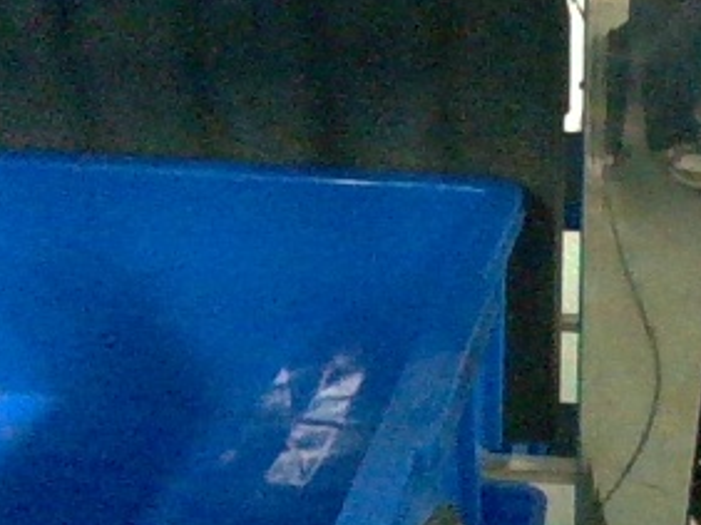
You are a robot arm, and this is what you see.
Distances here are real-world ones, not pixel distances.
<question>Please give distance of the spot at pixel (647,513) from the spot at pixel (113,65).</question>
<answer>Close to 407 mm.</answer>
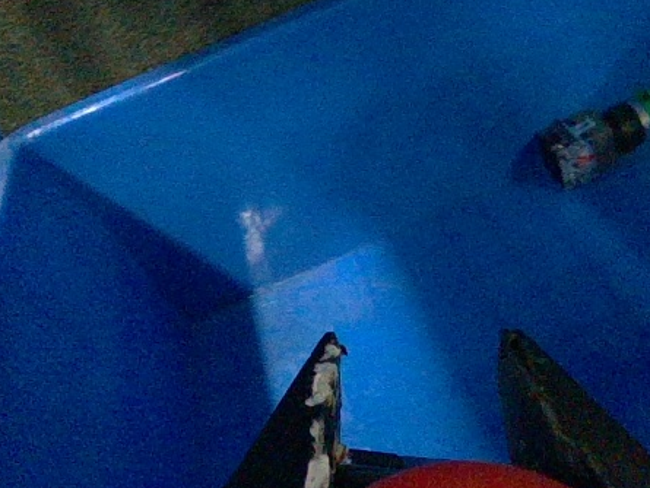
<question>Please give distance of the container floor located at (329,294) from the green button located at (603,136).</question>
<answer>Close to 202 mm.</answer>
